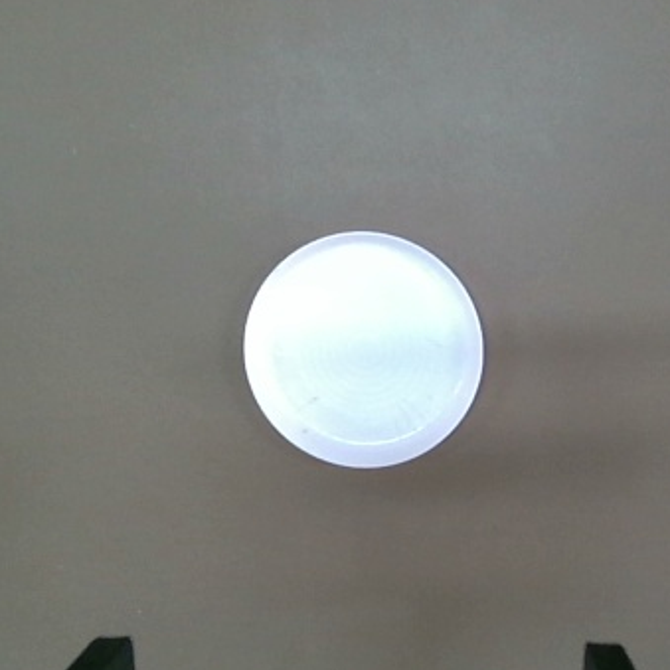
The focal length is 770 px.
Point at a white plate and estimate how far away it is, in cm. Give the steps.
Pixel: (364, 329)
Opposite edges: (246, 349), (483, 349)
Apparent span = 483 − 246 = 237 px
Real span ≈ 18.5 cm
Distance from the camera = focal length × real span ÷ apparent span = 770 × 18.5 ÷ 237 = 60.1 cm
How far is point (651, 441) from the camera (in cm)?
61.4
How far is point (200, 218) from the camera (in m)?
0.591
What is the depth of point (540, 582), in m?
0.644
